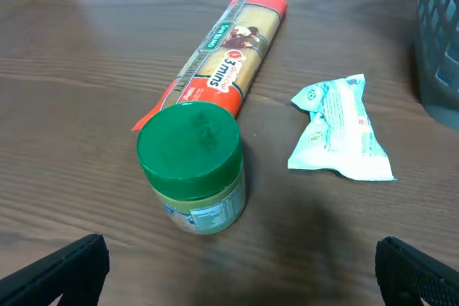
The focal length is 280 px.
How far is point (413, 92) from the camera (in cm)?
30.9
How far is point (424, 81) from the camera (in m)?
0.28
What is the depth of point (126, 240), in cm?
21.9
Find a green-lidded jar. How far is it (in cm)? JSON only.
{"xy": [189, 140], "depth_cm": 17.1}
